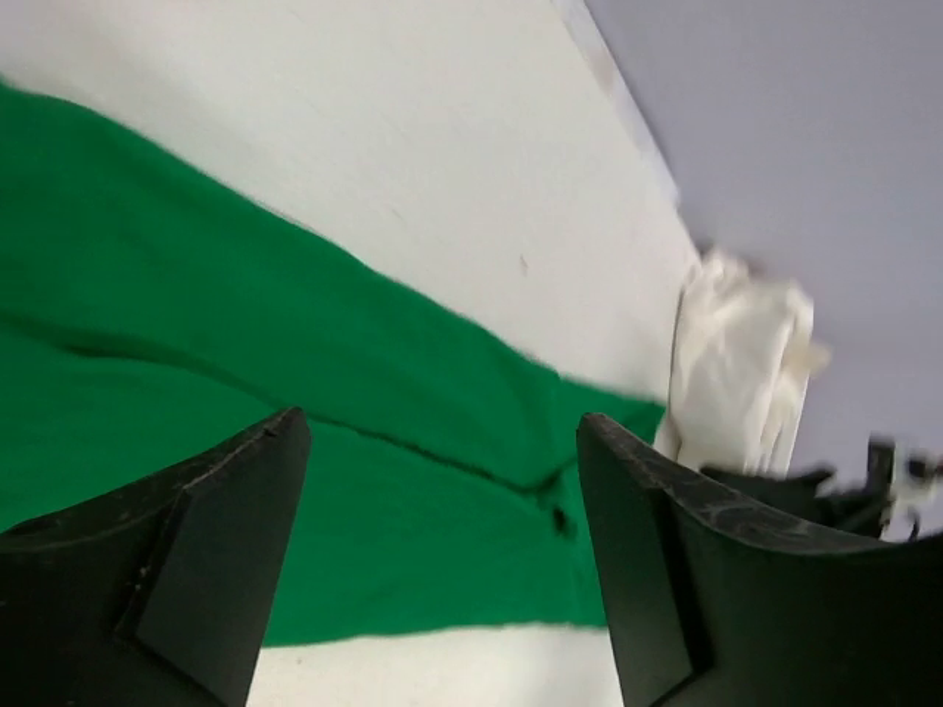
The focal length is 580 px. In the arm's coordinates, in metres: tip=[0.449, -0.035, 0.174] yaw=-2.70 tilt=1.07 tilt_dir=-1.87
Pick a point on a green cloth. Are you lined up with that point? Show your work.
Green cloth: pixel (171, 312)
Spot straight below the gripper: (176, 359)
Offset right in the image ≈ -0.002 m
Offset up in the image ≈ 0.020 m
Image right, in the arm's axes = (cos(yaw), sin(yaw)) = (cos(-2.70), sin(-2.70)) = (-0.904, -0.427)
Image up, in the arm's axes = (-sin(yaw), cos(yaw)) = (0.427, -0.904)
Move = offset right × image right + offset up × image up = -0.002 × (-0.904, -0.427) + 0.020 × (0.427, -0.904) = (0.010, -0.017) m
New position = tip + move = (0.449, -0.035) + (0.010, -0.017) = (0.459, -0.052) m
Distance to move = √(0.010² + (-0.017)²) = 0.01972 m
Lined up (within 0.02 m)? 0.01972 < 0.02, so yes
